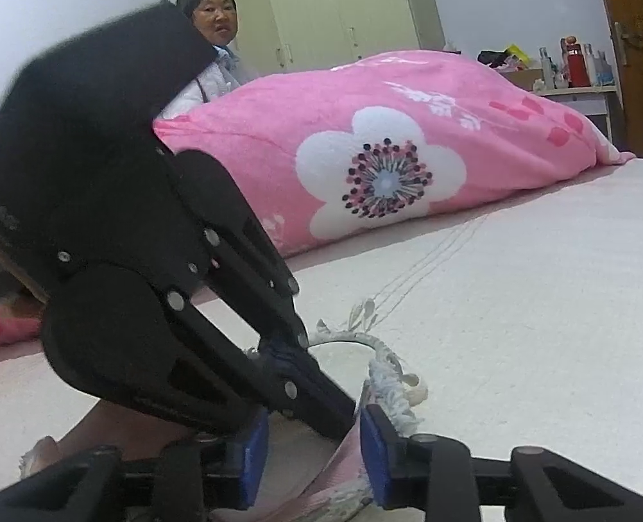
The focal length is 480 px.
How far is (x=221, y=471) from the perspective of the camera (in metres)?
0.09

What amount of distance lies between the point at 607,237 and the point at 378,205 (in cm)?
32.2

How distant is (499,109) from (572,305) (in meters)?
0.45

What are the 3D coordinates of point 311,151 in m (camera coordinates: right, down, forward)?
(-0.013, -0.146, 0.627)

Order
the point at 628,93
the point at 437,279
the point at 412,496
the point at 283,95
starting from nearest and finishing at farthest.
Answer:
the point at 412,496 → the point at 437,279 → the point at 283,95 → the point at 628,93

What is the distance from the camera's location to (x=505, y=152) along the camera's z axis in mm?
719

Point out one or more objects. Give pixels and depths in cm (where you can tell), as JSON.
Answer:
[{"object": "bed", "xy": [593, 316], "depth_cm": 35.0}, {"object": "woman", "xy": [214, 21]}, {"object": "pink flowered quilt", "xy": [400, 156], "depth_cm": 65.3}]

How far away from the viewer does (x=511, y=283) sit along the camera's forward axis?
0.44 m

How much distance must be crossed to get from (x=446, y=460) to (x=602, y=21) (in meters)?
2.51

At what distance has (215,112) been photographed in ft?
2.09

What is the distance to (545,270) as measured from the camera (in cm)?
45.2

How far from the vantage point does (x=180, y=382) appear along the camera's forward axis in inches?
5.01

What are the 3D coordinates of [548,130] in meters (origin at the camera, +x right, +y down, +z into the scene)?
(0.403, -0.241, 0.766)

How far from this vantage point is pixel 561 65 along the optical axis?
6.642 feet

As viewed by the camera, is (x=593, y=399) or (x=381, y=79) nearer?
(x=593, y=399)

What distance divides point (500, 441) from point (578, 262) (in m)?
0.28

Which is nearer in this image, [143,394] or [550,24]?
[143,394]

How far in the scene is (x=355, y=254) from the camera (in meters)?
0.63
